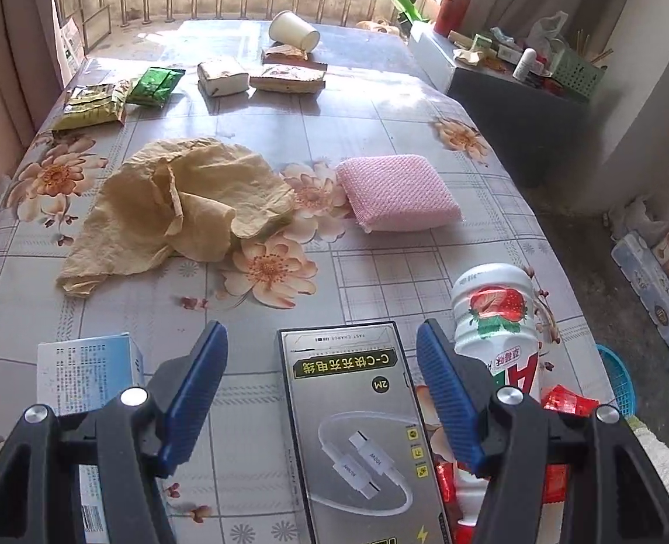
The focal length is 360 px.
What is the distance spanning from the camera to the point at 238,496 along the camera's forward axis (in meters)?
0.185

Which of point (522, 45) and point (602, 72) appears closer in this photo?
point (602, 72)

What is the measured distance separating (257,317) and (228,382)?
5.3 cm

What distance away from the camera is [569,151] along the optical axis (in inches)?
44.13

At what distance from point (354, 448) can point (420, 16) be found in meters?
1.426

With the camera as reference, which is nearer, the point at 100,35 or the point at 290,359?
the point at 290,359

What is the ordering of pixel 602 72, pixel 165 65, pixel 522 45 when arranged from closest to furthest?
pixel 165 65 < pixel 602 72 < pixel 522 45

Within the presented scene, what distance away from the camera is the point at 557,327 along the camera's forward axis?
11.49 inches

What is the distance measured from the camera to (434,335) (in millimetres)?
114

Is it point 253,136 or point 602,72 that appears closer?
point 253,136

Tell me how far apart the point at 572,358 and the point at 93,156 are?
52.2cm

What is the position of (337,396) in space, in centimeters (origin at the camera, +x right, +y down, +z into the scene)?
(0.2, 7.4, 20.4)

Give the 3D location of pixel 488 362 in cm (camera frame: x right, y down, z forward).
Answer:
(9.6, 5.8, 20.6)

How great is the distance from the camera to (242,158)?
320 millimetres

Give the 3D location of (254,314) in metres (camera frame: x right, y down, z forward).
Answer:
(-0.058, 0.032, 0.255)

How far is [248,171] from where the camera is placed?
31.7cm

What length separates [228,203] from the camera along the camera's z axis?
11.92 inches

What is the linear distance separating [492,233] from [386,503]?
0.899 feet

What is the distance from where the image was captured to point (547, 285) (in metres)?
0.318

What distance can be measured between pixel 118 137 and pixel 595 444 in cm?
44.5

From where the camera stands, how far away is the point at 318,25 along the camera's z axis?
69.2cm

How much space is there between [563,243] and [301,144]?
1.107 meters

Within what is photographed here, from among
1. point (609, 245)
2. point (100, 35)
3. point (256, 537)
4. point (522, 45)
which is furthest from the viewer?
point (100, 35)
